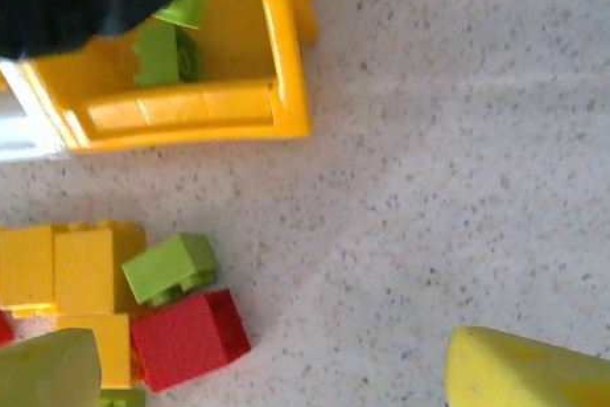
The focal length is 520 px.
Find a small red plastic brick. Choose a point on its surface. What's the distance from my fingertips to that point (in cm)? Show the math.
Where the fingertips would meet: pixel (271, 354), depth ≈ 9.3 cm
Small red plastic brick: pixel (189, 338), depth ≈ 22.0 cm
Ahead = object depth − fingertip depth = 22.0 − 9.3 = 12.7 cm
Right of the fingertips ≈ -3.3 cm
Down from the fingertips ≈ 4.0 cm
Straight-line distance = √(ahead² + right² + down²) = √(12.7² + (-3.3)² + 4.0²) = 13.7 cm
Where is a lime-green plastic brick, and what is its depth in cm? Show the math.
Position in the image: (180, 266)
Edge pixels: (131, 288), (211, 250)
Size in pixels = √((211 − 131)² + (288 − 250)²) = 89 px
Actual size ≈ 4.1 cm
Distance from the camera = focal length × actual size ÷ size in pixels = 520 × 4.1 ÷ 89 = 24.0 cm
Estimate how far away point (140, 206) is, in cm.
27.1
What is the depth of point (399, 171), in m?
0.238
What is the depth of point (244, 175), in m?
0.258
